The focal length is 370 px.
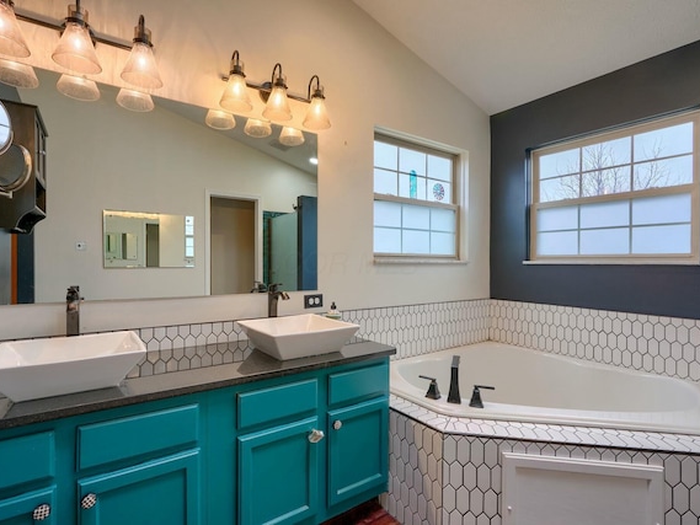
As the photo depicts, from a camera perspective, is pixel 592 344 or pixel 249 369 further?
pixel 592 344

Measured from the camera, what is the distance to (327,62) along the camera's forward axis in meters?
2.40

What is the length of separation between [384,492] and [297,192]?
1.74 meters

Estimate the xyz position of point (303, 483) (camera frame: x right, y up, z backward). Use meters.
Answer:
(-0.21, -0.98, -1.65)

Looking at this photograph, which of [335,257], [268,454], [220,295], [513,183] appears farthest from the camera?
[513,183]

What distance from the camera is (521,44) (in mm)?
2570

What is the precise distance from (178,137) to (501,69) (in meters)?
2.34

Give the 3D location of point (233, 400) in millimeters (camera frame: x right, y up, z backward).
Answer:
(-461, -541, -1457)

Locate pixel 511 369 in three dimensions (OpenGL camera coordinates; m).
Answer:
(1.28, -0.86, -3.03)

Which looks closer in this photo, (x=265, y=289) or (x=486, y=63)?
(x=265, y=289)

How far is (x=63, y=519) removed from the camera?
115cm

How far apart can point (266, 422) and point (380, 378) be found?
64 centimetres

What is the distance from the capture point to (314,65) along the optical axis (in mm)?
2348

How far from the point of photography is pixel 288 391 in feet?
5.21

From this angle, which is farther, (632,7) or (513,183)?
(513,183)

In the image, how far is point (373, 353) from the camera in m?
1.86

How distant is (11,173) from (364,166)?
1852 mm

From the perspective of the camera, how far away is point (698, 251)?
2.33 metres

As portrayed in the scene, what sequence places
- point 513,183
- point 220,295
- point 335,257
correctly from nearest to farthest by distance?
point 220,295
point 335,257
point 513,183

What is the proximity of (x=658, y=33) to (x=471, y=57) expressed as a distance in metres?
1.07

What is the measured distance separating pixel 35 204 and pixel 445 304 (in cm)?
267

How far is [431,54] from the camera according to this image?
2.82 meters

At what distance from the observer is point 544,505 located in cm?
164
